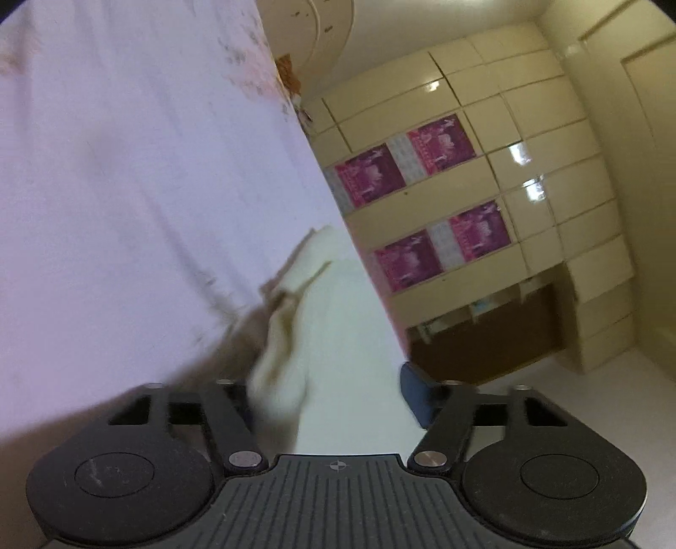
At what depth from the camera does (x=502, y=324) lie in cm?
295.3

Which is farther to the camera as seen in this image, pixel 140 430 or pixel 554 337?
pixel 554 337

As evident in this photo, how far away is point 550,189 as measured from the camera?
205.3cm

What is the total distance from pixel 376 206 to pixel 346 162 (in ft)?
1.376

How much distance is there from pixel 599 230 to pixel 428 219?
5.355 feet

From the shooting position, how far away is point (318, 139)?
2.268 meters

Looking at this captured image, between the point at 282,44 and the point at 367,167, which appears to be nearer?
the point at 282,44

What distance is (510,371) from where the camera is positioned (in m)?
3.116

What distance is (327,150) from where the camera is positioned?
229.0cm

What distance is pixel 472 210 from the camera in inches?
88.92

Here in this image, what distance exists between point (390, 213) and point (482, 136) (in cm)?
98.4

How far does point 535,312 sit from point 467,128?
1986mm

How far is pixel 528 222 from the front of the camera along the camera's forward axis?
218.4cm

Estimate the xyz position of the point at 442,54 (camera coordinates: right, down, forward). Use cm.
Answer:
(81.6, -188.9, 187.1)

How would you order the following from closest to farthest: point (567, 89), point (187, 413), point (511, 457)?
point (511, 457), point (187, 413), point (567, 89)

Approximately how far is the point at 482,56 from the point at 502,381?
330.0cm

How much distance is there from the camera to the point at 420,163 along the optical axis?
87.36 inches

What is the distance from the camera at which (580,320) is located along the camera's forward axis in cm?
233.4

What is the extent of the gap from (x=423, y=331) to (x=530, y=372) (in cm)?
150.1

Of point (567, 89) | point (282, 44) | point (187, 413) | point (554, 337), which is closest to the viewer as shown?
point (187, 413)

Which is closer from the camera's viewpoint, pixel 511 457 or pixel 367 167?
pixel 511 457

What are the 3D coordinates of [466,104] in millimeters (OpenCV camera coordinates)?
(986, -1457, 1990)

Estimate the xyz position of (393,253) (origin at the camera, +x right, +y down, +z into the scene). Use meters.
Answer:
(0.430, -0.311, 2.480)
